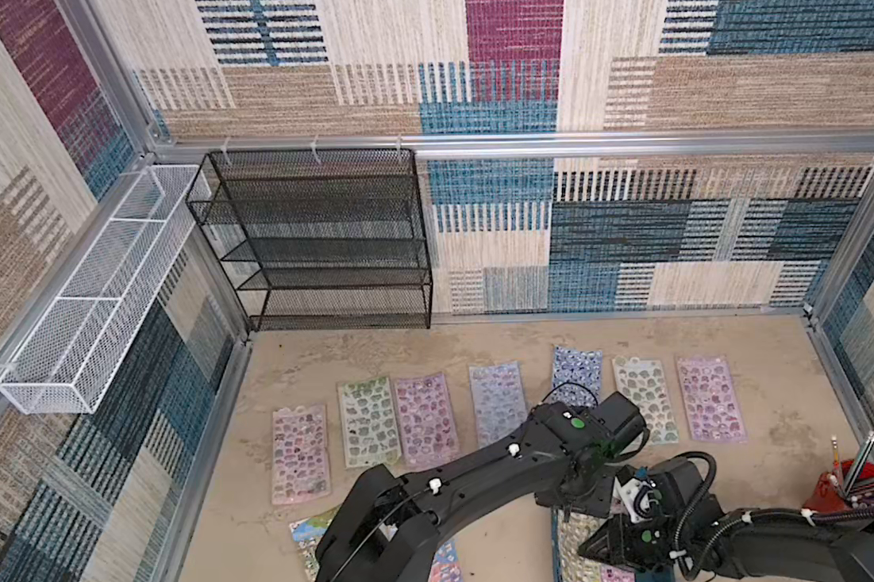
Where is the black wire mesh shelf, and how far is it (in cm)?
(305, 237), 112.0 cm
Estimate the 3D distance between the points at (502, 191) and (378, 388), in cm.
42.2
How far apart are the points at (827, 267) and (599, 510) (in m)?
0.76
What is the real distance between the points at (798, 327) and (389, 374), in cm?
82.2
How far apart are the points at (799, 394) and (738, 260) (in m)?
0.28
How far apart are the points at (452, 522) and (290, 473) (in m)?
0.58
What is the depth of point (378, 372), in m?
1.15
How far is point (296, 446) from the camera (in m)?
1.04
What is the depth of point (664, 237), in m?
1.14
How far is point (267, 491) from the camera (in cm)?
98.4
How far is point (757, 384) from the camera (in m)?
1.12
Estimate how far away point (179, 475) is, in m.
1.04
